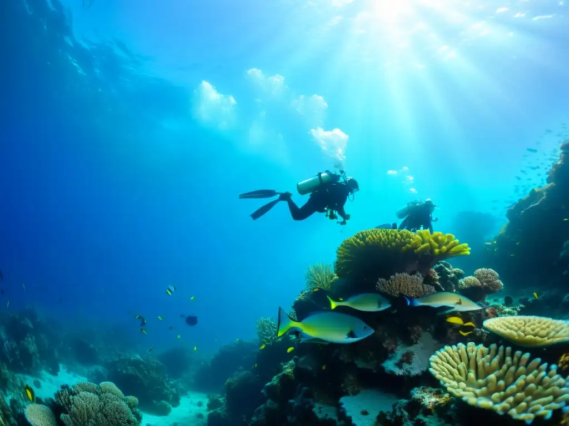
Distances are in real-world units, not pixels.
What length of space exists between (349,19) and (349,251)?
24.4m

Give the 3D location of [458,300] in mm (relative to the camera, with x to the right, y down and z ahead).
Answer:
(2144, 1080, 3412)

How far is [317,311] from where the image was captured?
9.58 feet

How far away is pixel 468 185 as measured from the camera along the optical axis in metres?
56.8

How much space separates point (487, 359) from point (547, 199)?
41.2 ft

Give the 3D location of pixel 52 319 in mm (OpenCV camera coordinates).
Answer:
(-24291, 11200, 28938)

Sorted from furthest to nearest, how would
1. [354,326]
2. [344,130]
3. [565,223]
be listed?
1. [344,130]
2. [565,223]
3. [354,326]

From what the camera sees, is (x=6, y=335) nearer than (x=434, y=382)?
No

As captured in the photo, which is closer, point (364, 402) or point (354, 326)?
point (354, 326)

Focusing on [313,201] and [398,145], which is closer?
[313,201]

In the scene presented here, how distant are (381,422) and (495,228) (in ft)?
107

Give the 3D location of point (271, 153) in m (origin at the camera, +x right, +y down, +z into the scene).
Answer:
(-2.10, -9.52, 44.47)

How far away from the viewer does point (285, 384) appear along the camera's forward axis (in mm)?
5973

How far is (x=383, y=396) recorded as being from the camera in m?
4.04

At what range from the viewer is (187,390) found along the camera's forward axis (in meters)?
18.6

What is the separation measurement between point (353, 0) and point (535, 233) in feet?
66.2

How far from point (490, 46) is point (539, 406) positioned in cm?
3222

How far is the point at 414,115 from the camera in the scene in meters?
35.7

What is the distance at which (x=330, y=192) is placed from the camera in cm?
787

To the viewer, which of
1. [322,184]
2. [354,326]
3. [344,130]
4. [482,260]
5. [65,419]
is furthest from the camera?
[344,130]

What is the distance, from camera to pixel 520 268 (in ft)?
37.8

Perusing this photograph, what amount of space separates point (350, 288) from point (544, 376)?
333 centimetres

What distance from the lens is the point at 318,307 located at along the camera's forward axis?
22.0 feet
